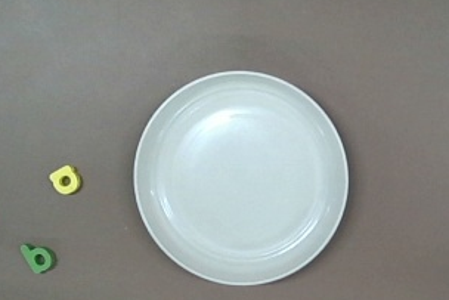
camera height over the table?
0.547 m
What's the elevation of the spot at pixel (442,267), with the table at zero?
0.000 m
